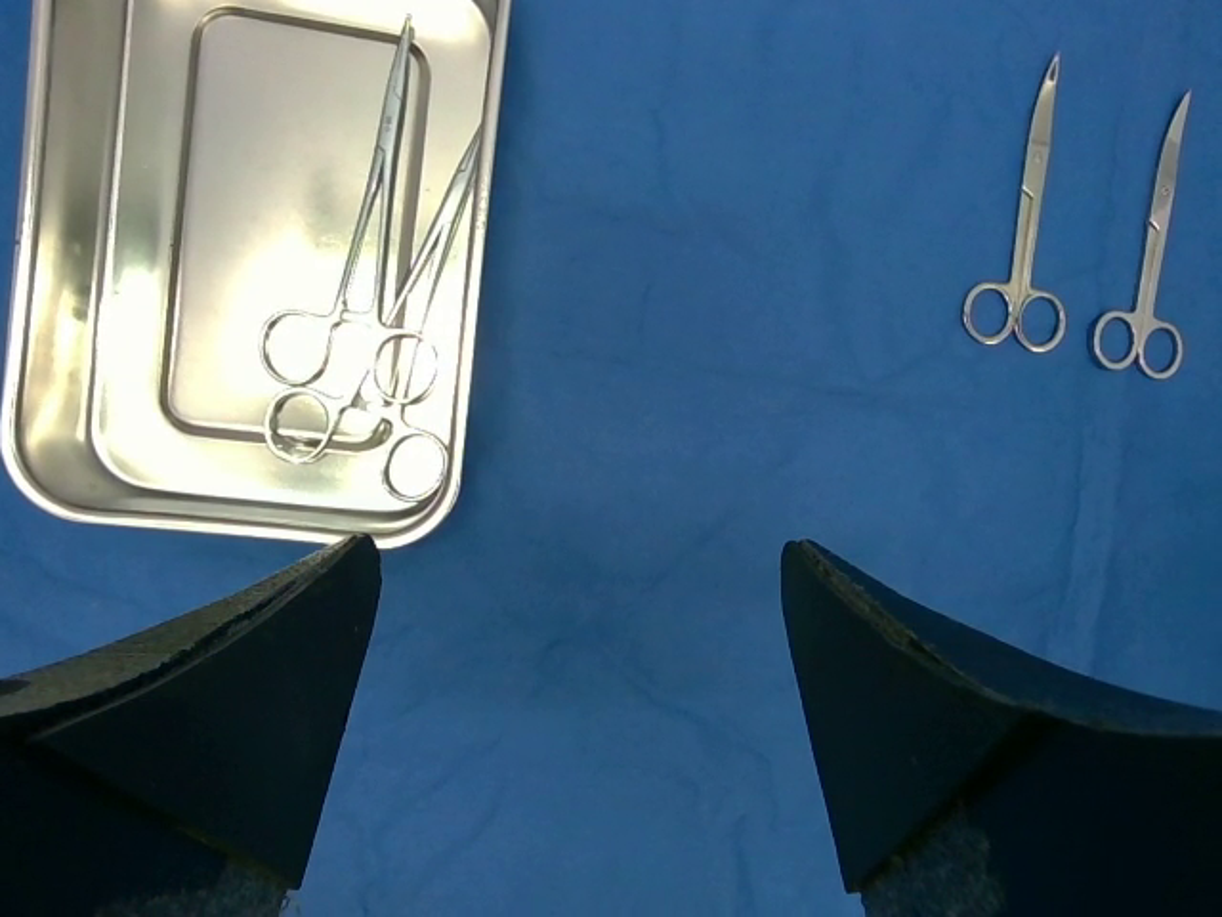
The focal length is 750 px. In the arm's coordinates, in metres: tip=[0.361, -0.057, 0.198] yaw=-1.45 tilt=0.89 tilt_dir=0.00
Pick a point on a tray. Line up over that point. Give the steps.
Tray: at (201, 132)
Where the gripper would land: (540, 503)
Gap right in the image ~ -0.138 m
Gap up in the image ~ 0.150 m
Image right, in the arm's axes = (cos(yaw), sin(yaw)) = (cos(-1.45), sin(-1.45)) = (0.121, -0.993)
Image up, in the arm's axes = (-sin(yaw), cos(yaw)) = (0.993, 0.121)
Move = gap right * image right + gap up * image up = -0.138 * (0.121, -0.993) + 0.150 * (0.993, 0.121) = (0.132, 0.155) m
New position = tip + move = (0.361, -0.057) + (0.132, 0.155) = (0.493, 0.098) m
Length of the move = sqrt(0.132**2 + 0.155**2) = 0.204 m
Lined up to begin with (within 0.02 m)? 0.204 >= 0.02, so no
